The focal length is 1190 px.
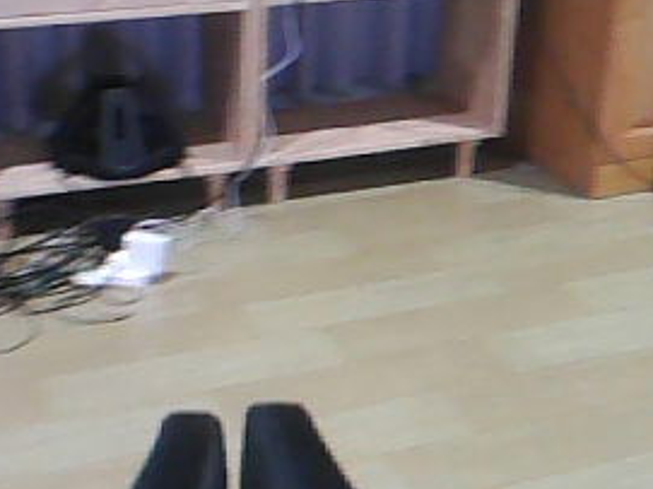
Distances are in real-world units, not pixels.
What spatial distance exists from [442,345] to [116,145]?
2.752 feet

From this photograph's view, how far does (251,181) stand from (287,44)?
31.0 cm

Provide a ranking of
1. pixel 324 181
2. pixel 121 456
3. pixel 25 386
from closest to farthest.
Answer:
1. pixel 121 456
2. pixel 25 386
3. pixel 324 181

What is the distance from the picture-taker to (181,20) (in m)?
2.594

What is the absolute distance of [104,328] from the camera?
2054 mm

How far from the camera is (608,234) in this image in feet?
7.267

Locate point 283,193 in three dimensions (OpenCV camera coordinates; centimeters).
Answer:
(-9.4, -10.9, 258.1)

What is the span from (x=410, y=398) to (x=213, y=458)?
5.348ft

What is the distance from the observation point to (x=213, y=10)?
2.281m

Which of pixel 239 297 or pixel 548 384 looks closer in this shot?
pixel 548 384

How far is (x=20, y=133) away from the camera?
255.2 cm

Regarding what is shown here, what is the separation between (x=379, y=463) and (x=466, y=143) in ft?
4.176

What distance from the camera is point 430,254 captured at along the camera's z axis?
2.124 metres

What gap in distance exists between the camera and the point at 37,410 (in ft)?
5.961

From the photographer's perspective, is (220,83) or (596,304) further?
(220,83)

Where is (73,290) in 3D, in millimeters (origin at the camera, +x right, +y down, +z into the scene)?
(-468, 86, 2181)

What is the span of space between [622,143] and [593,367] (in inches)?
35.95

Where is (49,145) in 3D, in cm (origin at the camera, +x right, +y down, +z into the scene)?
(-57.3, -20.4, 242.8)

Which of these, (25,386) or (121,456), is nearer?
(121,456)

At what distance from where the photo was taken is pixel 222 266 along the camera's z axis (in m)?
2.043

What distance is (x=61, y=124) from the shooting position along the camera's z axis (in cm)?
240.3

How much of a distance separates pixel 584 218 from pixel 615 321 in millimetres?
386

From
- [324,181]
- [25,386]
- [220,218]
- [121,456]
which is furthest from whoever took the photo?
[324,181]
